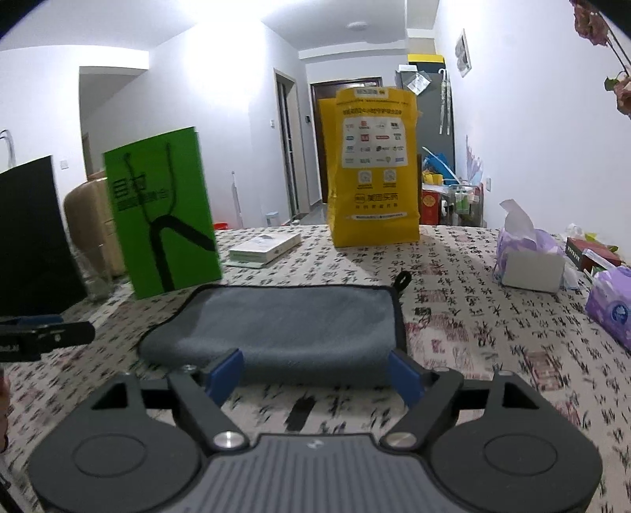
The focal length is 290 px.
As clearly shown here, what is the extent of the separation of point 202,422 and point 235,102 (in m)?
3.14

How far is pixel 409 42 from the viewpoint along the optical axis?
2580 millimetres

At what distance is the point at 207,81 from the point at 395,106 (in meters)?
2.98

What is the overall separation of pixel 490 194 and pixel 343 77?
3.66 m

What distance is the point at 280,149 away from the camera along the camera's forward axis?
10.931ft

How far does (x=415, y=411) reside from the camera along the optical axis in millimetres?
67

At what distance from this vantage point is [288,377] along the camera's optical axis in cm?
25.3

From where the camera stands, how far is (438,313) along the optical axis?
0.34 meters

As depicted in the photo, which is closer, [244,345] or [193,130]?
[244,345]

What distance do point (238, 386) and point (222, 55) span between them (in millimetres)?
3324

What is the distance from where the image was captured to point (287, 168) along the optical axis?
11.875 feet

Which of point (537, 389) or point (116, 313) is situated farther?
point (116, 313)

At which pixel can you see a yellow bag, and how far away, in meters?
(375, 170), 0.488 meters

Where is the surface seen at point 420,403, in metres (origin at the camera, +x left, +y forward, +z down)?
(-0.027, 0.071, 0.032)

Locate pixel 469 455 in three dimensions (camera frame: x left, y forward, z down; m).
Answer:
(-0.031, 0.046, 0.035)

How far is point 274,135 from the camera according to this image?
3136 mm

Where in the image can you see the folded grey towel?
(284, 328)

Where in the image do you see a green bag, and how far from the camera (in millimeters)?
(166, 221), 429 millimeters

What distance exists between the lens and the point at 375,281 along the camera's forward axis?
0.43 metres

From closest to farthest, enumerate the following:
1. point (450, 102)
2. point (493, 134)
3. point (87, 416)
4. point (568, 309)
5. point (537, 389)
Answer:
point (87, 416) → point (537, 389) → point (568, 309) → point (493, 134) → point (450, 102)
